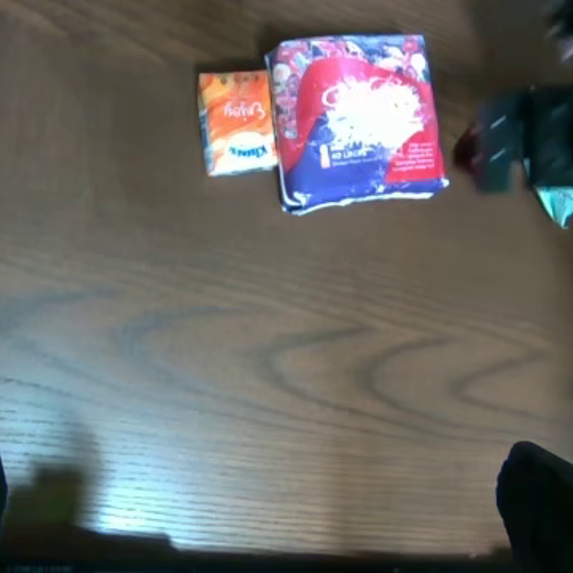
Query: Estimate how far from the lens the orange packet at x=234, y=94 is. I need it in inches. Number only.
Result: 15.3
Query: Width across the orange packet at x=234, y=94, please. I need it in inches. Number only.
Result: 2.1
